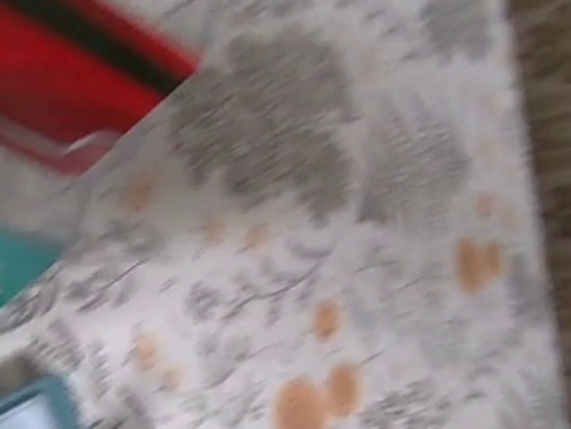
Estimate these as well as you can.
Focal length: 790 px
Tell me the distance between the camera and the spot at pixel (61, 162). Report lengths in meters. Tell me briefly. Maybe 0.225 meters.
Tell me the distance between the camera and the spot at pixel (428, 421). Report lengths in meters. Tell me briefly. Maybe 0.484 meters.
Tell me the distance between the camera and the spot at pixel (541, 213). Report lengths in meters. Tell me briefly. Maybe 0.734 meters.
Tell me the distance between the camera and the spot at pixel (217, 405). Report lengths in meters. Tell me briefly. Maybe 0.340 meters.
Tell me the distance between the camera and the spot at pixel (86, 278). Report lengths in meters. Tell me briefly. Maybe 0.293 meters.
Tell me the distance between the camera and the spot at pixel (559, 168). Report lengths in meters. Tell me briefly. Maybe 0.723 meters.
